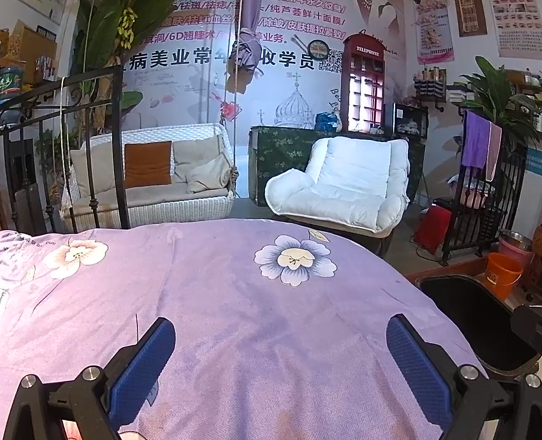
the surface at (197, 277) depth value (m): 0.394
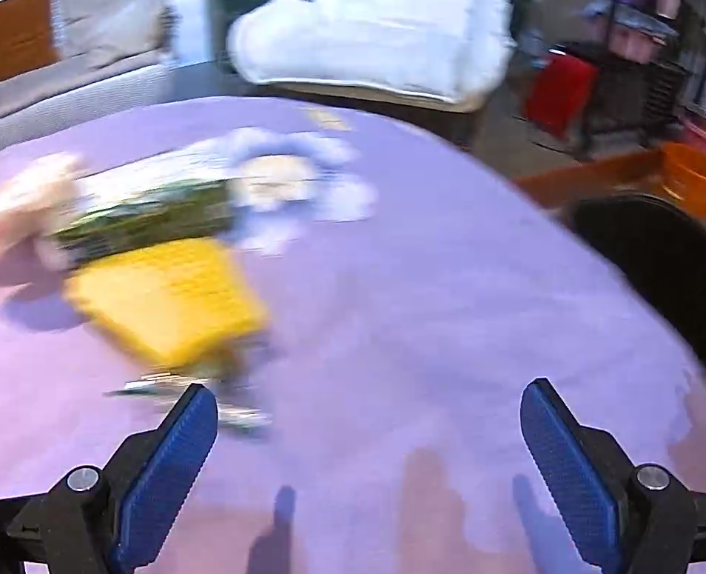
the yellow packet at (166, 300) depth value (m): 0.202
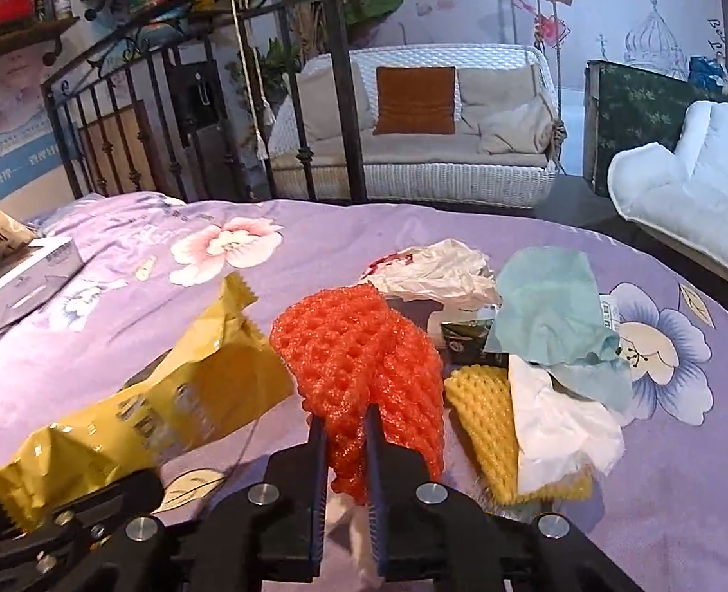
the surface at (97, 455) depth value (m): 0.112
